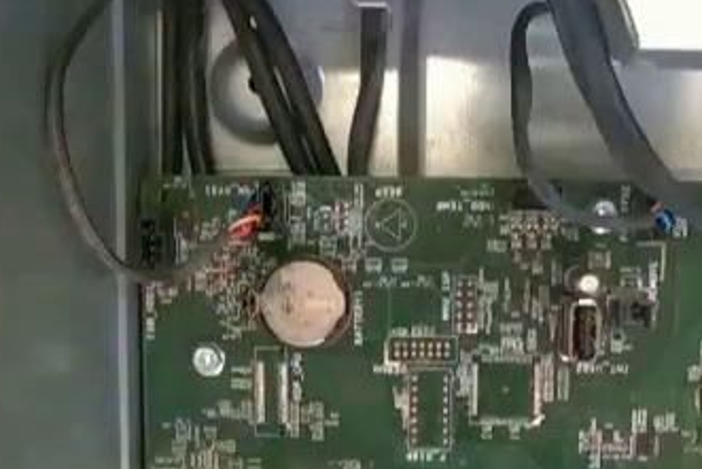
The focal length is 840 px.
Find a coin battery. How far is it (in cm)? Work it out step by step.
Pixel: (300, 302)
Opposite edges: (280, 264), (331, 340)
Size in the image = sqrt((331 - 280)^2 + (340 - 264)^2) = 92 px
Physical size ≈ 2.1 cm
Distance from the camera = focal length * physical size / size in the image = 840 * 2.1 / 92 = 19.2 cm
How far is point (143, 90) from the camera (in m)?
0.206
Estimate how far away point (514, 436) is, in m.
0.209
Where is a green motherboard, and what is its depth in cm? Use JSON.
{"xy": [507, 380], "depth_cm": 20.7}
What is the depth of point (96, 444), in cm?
18.7
